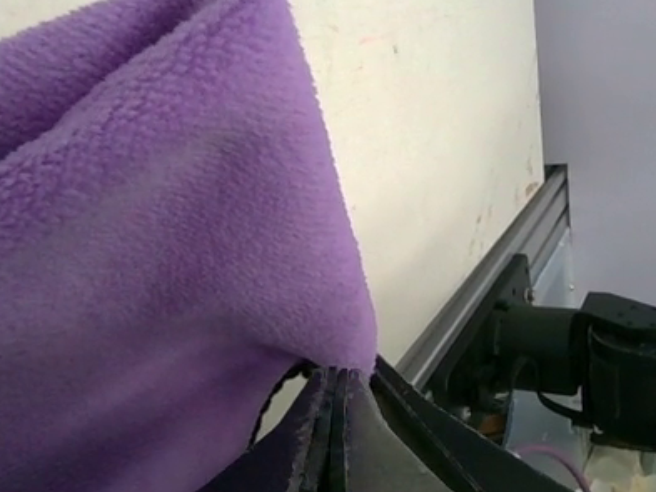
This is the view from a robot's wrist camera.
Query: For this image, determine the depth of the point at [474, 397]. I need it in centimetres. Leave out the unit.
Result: 44.4
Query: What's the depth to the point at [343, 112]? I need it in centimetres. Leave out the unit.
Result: 30.3
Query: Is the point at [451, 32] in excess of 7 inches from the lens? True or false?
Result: true
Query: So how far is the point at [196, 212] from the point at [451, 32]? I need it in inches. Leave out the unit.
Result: 13.3
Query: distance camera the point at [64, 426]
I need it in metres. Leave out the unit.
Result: 0.134
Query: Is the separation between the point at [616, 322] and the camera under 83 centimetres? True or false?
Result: true
